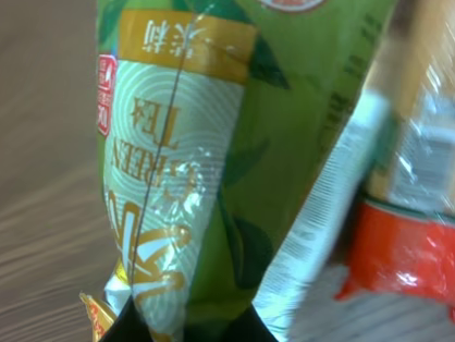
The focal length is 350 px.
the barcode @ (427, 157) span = 4 cm
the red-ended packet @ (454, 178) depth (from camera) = 18 cm
